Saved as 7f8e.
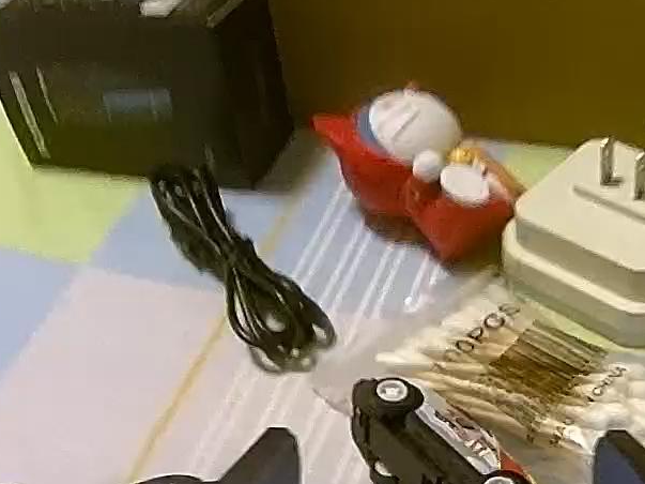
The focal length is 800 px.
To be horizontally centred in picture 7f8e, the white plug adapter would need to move left.
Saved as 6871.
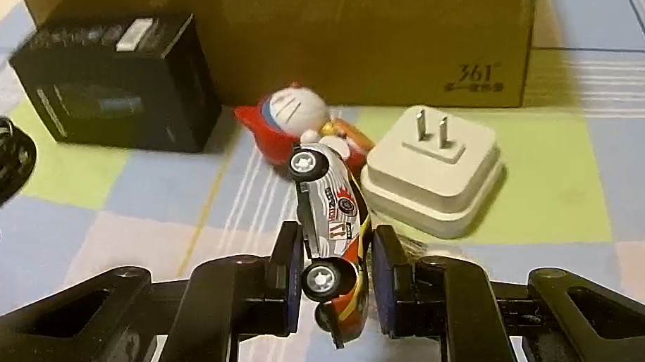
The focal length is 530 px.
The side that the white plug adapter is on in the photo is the right.
